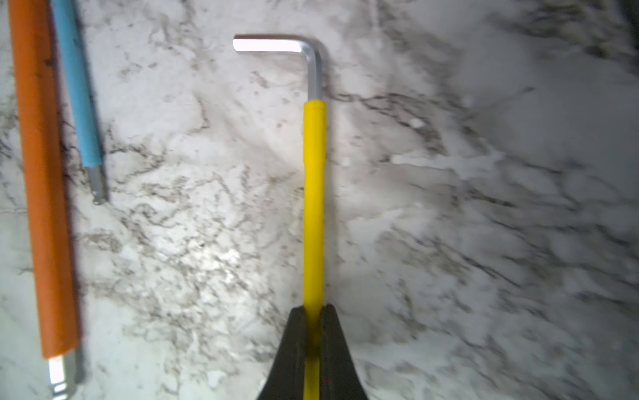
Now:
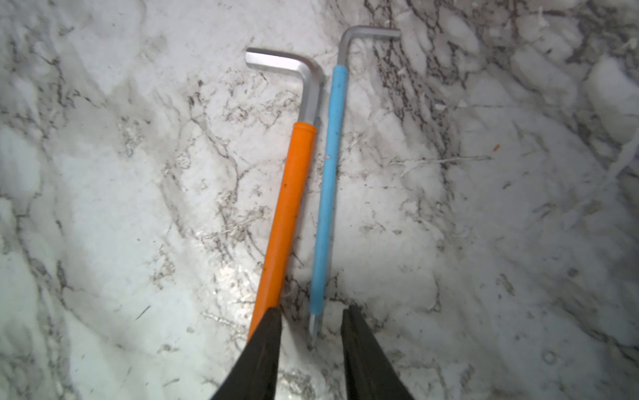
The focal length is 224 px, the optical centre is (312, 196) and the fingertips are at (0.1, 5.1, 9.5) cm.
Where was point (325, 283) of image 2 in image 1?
[99, 139]
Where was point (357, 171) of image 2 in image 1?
[101, 17]
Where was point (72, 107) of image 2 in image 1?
out of view
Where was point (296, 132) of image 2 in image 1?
out of view
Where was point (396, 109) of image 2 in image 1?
out of view
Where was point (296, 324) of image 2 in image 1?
[86, 187]
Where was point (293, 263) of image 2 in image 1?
[67, 131]
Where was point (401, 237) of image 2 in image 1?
[157, 69]
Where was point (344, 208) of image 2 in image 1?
[99, 60]
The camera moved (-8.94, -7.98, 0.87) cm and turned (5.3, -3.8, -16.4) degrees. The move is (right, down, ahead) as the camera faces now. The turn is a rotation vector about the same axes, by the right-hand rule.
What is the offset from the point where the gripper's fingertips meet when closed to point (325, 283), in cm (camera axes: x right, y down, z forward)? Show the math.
Match in image 1: (99, 139)
Lens distortion: small
Corrected for the turn = (99, 139) rotated by (-5.3, 3.8, 16.4) degrees = (150, 112)
Shift in x = 150 - 325 = -175 px
Pixels from centre = 150 - 312 = -162 px
Depth = (focal length · move right - pixels from centre · move ahead) / shift = (224 · (-8.94) - (-162) · 0.87) / (-175) = (-2002.56 - (-140.94)) / (-175) = -1861.62 / (-175) = 10.6 cm
Right of the camera ≈ 0.6 cm
Down from the camera ≈ 3.8 cm
From the fingertips = (right, down, depth) - fingertips = (0.6, 3.8, 10.6) - (0.1, 5.1, 9.5) = (0.5, -1.3, 1.1) cm
Is that point where the fingertips would close? no
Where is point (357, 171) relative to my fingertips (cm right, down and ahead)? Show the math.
Match in image 1: (101, 17)
Lens distortion: small
Corrected for the turn = (101, 17) rotated by (-5.3, 3.8, 16.4) degrees = (189, 13)
Shift in x = 189 - 357 = -168 px
Pixels from centre = 189 - 312 = -123 px
Depth = (focal length · move right - pixels from centre · move ahead) / shift = (224 · (-8.94) - (-123) · 0.87) / (-168) = (-2002.56 - (-107.01)) / (-168) = -1895.55 / (-168) = 11.3 cm
Right of the camera = (x - centre x) · depth / focal length = (357 - 312) · 11.3 / 224 = 2.3 cm
Down from the camera = (y - centre y) · depth / focal length = (171 - 196) · 11.3 / 224 = -1.3 cm
From the fingertips = (right, down, depth) - fingertips = (2.3, -1.3, 11.3) - (0.1, 5.1, 9.5) = (2.2, -6.4, 1.8) cm
Is that point where the fingertips would close? no
